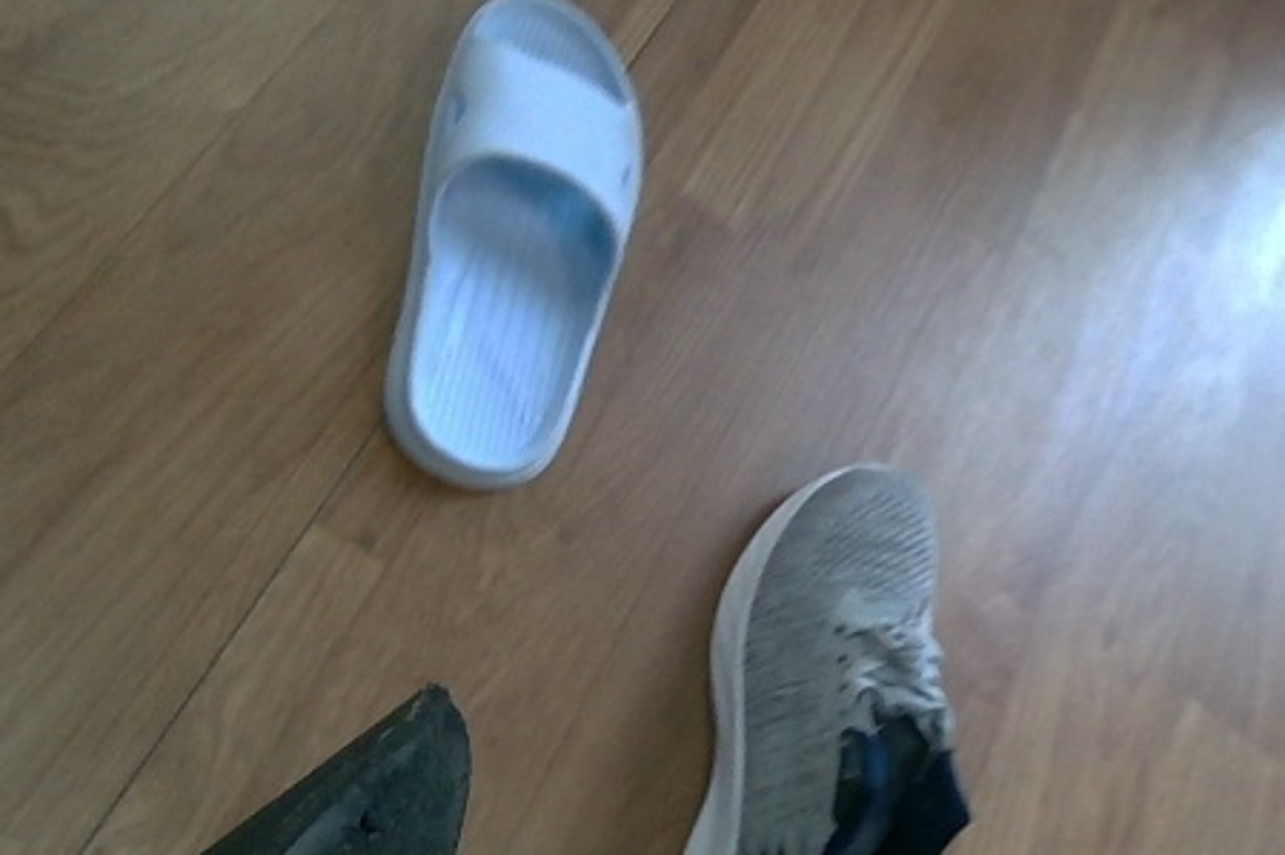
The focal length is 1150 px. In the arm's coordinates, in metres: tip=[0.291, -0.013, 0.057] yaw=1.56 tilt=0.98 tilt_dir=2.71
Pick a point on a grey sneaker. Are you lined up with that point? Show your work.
Grey sneaker: pixel (834, 802)
Going straight down, the gripper lands at: (252, 840)
Offset right in the image ≈ 0.192 m
Offset up in the image ≈ 0.019 m
Image right, in the arm's axes = (cos(yaw), sin(yaw)) = (cos(1.56), sin(1.56)) = (0.011, 1.000)
Image up, in the arm's axes = (-sin(yaw), cos(yaw)) = (-1.000, 0.011)
Move = offset right × image right + offset up × image up = 0.192 × (0.011, 1.000) + 0.019 × (-1.000, 0.011) = (-0.017, 0.192) m
Target = tip + move = (0.291, -0.013) + (-0.017, 0.192) = (0.274, 0.179) m
Length of the move = √((-0.017)² + 0.192²) = 0.193 m
Lined up (within 0.02 m)? 0.193 ≥ 0.02, so no
